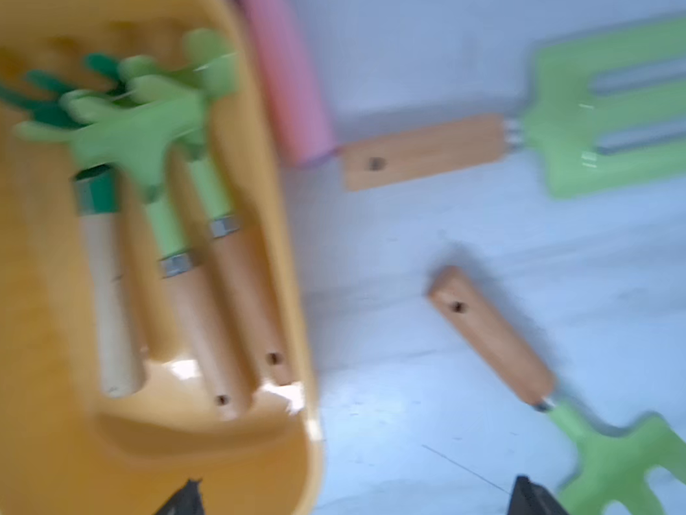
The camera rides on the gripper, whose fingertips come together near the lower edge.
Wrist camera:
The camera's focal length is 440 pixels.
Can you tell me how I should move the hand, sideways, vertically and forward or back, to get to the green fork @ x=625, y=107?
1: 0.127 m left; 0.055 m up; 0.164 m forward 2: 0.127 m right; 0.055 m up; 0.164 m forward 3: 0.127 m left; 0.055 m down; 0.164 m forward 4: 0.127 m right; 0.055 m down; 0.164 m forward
2
